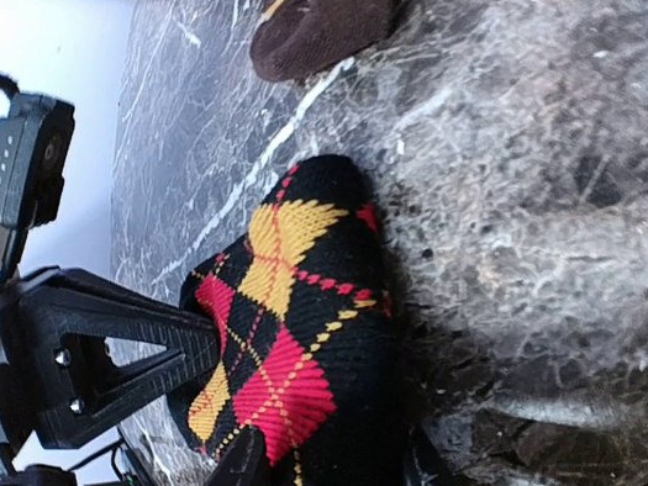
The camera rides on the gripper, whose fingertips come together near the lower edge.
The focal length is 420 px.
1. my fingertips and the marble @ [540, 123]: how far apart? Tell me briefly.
It's 9.0cm.
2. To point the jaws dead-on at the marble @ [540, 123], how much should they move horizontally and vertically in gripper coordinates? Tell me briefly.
The gripper should go 3.8cm right and 8.1cm up.
